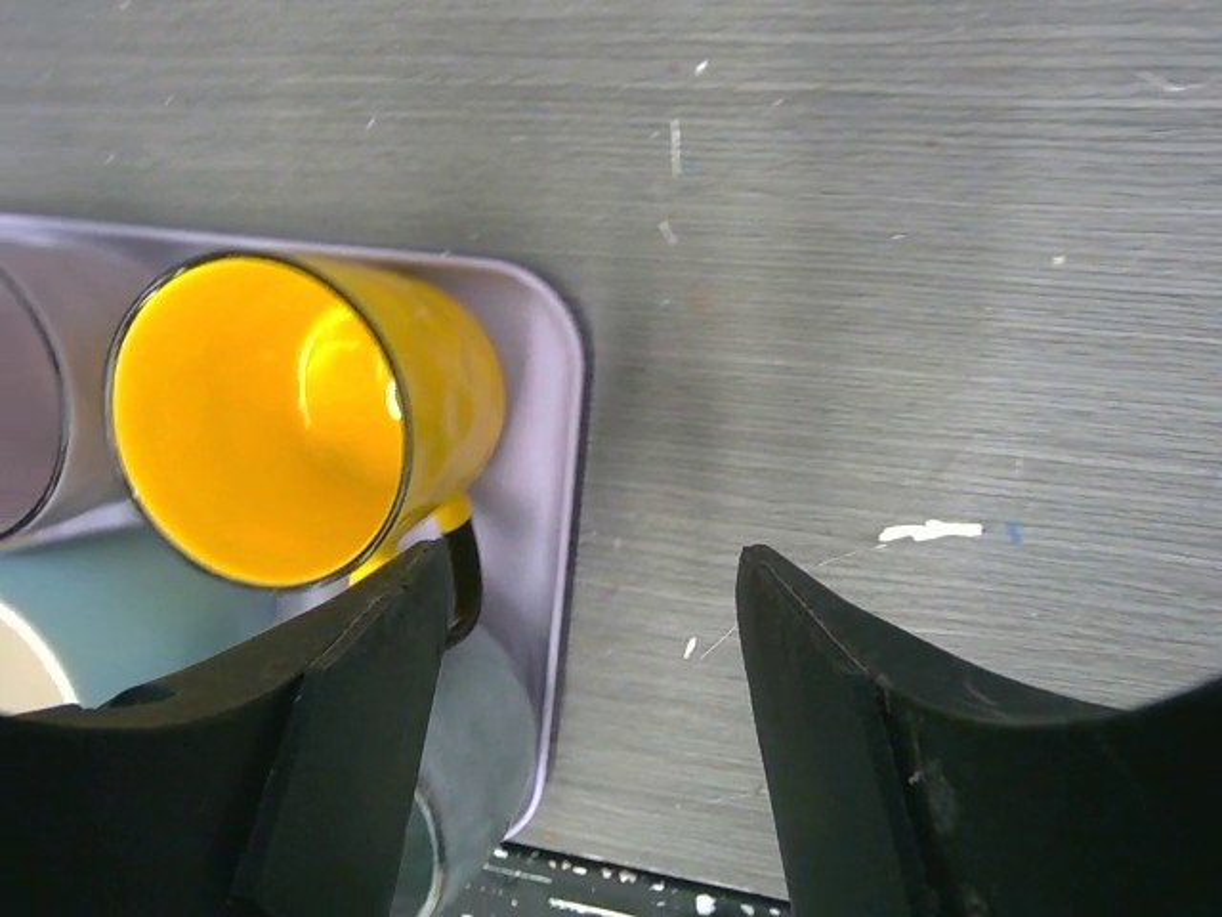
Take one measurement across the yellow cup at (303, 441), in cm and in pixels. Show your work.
Actual span ≈ 8.4 cm
Opposite edges: (295, 584), (314, 258)
Span in pixels = sqrt((314 - 295)^2 + (584 - 258)^2) = 327 px
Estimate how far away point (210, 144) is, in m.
0.27
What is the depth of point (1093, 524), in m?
0.24
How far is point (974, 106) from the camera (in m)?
0.22
